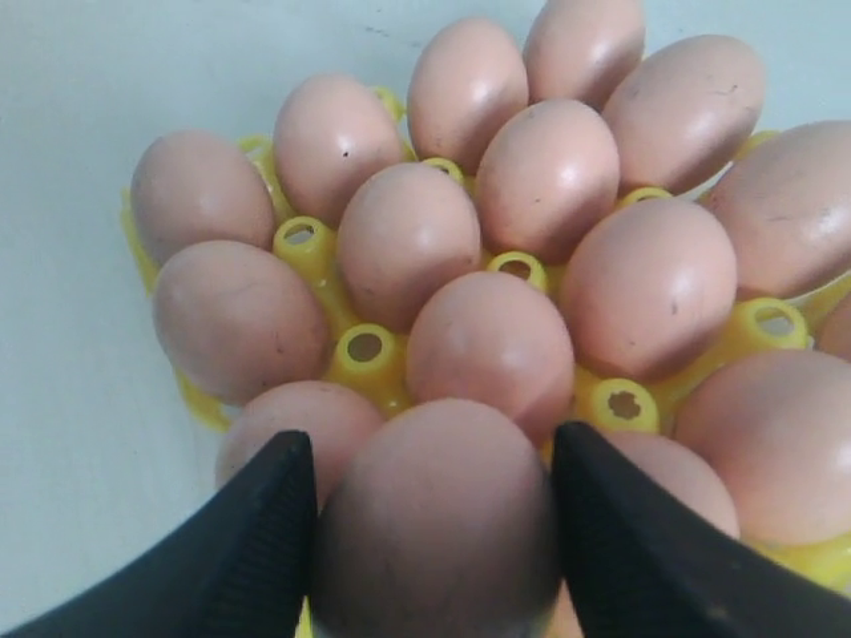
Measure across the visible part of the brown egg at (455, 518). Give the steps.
Physical span ≈ 3.8 cm
Opposite edges: (321, 518), (555, 518)
Apparent span = 555 - 321 = 234 px
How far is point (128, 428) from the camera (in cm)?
22.5
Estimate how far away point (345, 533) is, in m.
0.101
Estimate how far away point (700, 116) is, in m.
0.194
